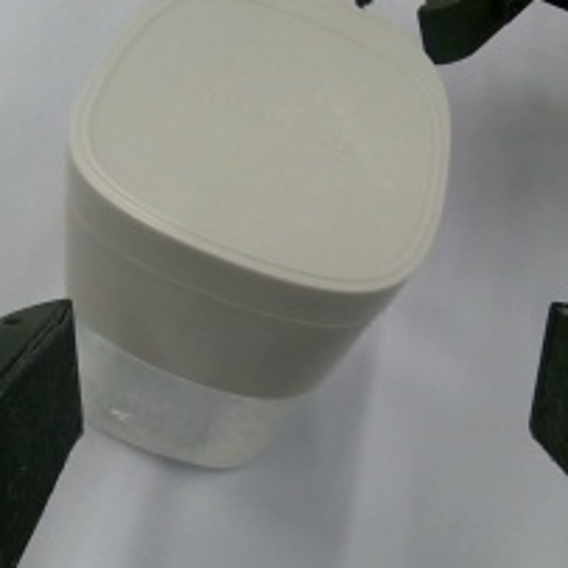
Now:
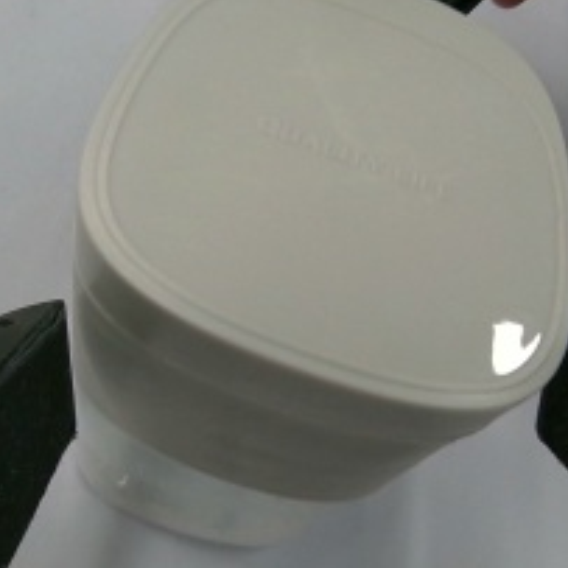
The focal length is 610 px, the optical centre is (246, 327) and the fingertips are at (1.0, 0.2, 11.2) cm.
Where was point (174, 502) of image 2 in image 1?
[156, 416]
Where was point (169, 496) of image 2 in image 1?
[151, 411]
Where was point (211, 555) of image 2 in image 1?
[189, 478]
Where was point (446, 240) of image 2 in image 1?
[343, 177]
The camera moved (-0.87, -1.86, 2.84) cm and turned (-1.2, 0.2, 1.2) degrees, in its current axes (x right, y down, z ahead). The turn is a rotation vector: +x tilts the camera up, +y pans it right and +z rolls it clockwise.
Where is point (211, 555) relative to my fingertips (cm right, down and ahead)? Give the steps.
Match in image 1: (189, 478)
Lens distortion: small
With the camera's turn undone = (189, 478) rotated by (1.2, -0.2, -1.2) degrees = (190, 466)
Shift in y = 466 - 555 = -89 px
Pixels from centre = 466 - 327 = 139 px
Depth = (focal length · move down - pixels from centre · move ahead) / shift = (610 · (-1.86) - 139 · 2.84) / (-89) = (-1134.6 - 394.76) / (-89) = -1529.36 / (-89) = 17.2 cm
Right of the camera = (x - centre x) · depth / focal length = (211 - 246) · 17.2 / 610 = -1.0 cm
Down from the camera = (y - centre y) · depth / focal length = (555 - 327) · 17.2 / 610 = 6.4 cm
Offset = (right, down, depth) - fingertips = (-1.0, 6.4, 17.2) - (1.0, 0.2, 11.2) = (-2.0, 6.2, 6.0) cm
Between the fingers? no
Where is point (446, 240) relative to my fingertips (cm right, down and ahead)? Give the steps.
Match in image 1: (343, 177)
Lens distortion: small
With the camera's turn undone = (343, 177) rotated by (1.2, -0.2, -1.2) degrees = (338, 161)
Shift in x = 338 - 446 = -108 px
Pixels from centre = 338 - 246 = 92 px
Depth = (focal length · move right - pixels from centre · move ahead) / shift = (610 · (-0.87) - 92 · 2.84) / (-108) = (-530.7 - 261.28) / (-108) = -791.98 / (-108) = 7.3 cm
Right of the camera = (x - centre x) · depth / focal length = (446 - 246) · 7.3 / 610 = 2.4 cm
Down from the camera = (y - centre y) · depth / focal length = (240 - 327) · 7.3 / 610 = -1.0 cm
Offset = (right, down, depth) - fingertips = (2.4, -1.0, 7.3) - (1.0, 0.2, 11.2) = (1.4, -1.2, -3.9) cm
Between the fingers? no
